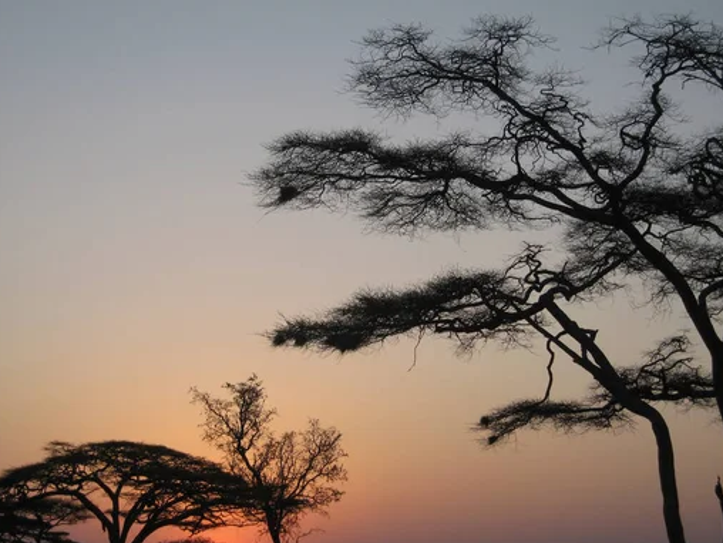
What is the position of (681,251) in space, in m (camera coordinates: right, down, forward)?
(3.79, -0.24, 12.87)

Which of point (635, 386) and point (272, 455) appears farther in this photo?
point (272, 455)

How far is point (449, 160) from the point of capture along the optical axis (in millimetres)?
11935

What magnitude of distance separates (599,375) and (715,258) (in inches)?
90.3

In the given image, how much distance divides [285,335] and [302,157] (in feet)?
6.44

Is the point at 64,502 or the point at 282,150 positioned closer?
the point at 282,150

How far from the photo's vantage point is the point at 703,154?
38.5 feet

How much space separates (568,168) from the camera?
12233 millimetres

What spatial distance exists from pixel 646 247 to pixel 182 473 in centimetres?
2144

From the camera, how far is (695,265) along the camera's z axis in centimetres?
1320

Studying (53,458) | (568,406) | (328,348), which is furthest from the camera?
(53,458)

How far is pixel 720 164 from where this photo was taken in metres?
11.6

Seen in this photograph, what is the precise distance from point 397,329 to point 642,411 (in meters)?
2.80

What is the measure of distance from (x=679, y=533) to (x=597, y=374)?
1.90 metres

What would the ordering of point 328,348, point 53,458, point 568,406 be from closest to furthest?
point 328,348
point 568,406
point 53,458

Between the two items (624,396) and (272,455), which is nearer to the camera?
(624,396)

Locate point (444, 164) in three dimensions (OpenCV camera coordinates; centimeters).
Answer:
(91, -117, 1193)

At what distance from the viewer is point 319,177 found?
1201 centimetres

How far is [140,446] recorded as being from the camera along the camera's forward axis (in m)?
31.6

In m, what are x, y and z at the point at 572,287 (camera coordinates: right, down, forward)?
(2.41, 0.18, 12.39)

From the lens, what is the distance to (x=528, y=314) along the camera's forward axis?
1209 cm

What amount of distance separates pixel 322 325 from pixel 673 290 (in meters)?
4.49

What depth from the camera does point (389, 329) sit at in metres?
11.8
